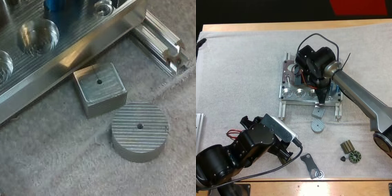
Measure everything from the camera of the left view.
> Does the square block at pixel (100, 90) measure less than 2 cm from side to side?
A: Yes
B: No
B
> Depth reading at the round disc at pixel (140, 132)?
A: 21 cm
B: 37 cm
B
> Would the round disc at pixel (140, 132) make it through a 7 cm-wide passage?
A: Yes
B: No
A
